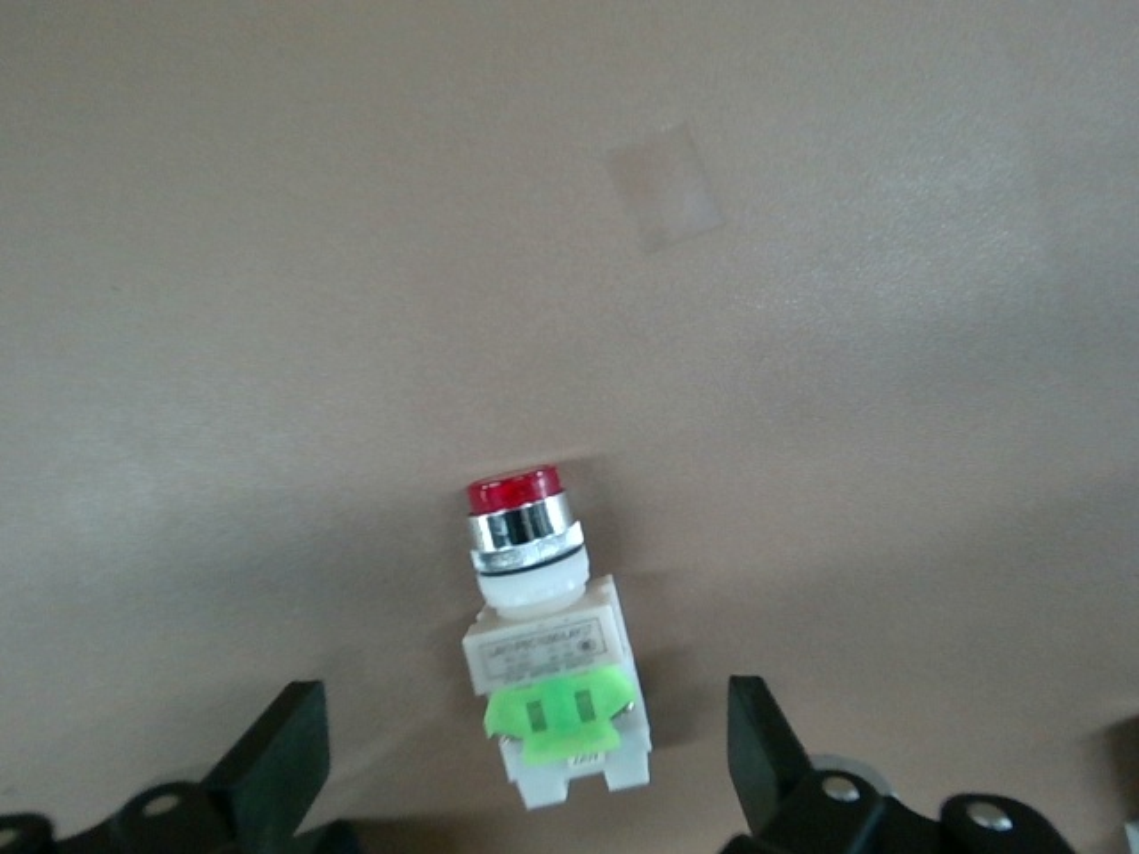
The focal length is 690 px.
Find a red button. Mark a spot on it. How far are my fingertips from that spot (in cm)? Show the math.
Where the fingertips would meet: pixel (531, 695), depth ≈ 16.4 cm
Red button: pixel (500, 493), depth ≈ 16.5 cm
Forward = object depth − fingertip depth = 16.5 − 16.4 = 0.1 cm
Right of the fingertips ≈ -0.7 cm
Down from the fingertips ≈ -4.8 cm
Total distance = √(forward² + right² + down²) = √(0.1² + (-0.7)² + (-4.8)²) = 4.9 cm
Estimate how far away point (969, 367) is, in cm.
17.8
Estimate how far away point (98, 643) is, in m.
0.192
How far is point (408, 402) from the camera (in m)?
0.186
